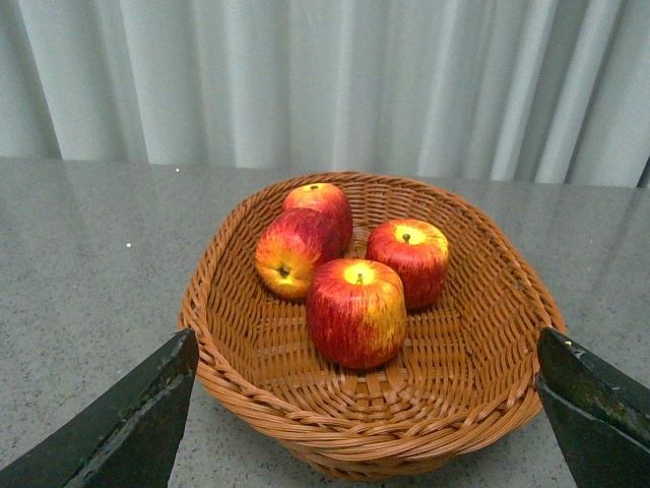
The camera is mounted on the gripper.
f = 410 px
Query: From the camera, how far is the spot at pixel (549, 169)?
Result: 65.2 cm
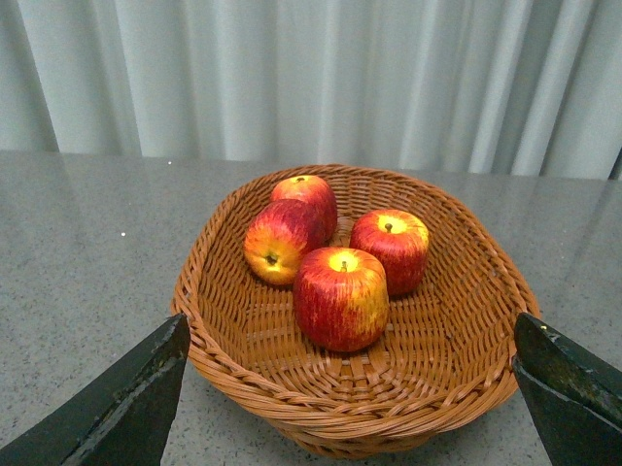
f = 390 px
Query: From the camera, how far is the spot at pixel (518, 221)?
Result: 49.9 cm
